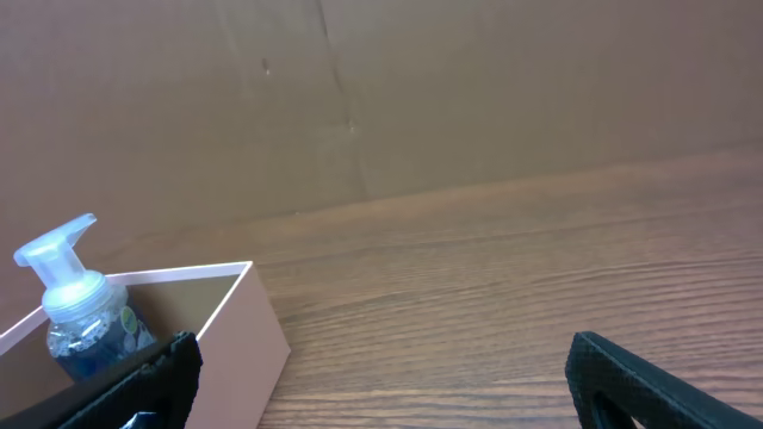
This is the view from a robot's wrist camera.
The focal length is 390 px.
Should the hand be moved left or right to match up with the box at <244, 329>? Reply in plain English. To bring the tool in line with the box at <244, 329>, nudge it left.
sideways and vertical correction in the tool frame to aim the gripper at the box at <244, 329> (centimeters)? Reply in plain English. In the gripper's frame, pointing the fingers straight at the box at <244, 329> calls for a shift of 10.3 centimetres to the left and 13.3 centimetres down.
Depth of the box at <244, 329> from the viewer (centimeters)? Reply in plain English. In camera coordinates, the box at <244, 329> has a depth of 29.6 centimetres.
